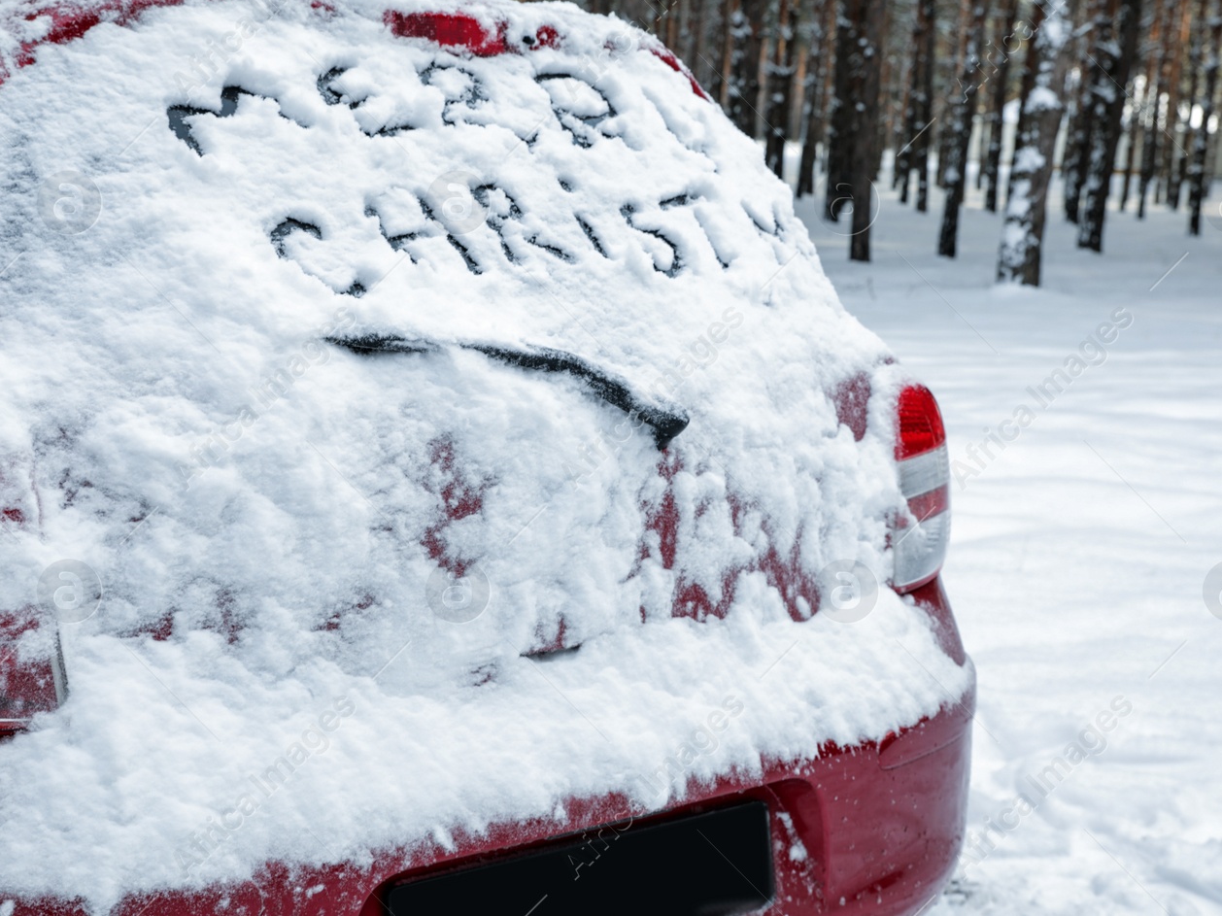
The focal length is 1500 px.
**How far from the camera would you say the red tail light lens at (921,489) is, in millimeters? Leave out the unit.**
2713

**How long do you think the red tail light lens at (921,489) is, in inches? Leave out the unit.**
14.2

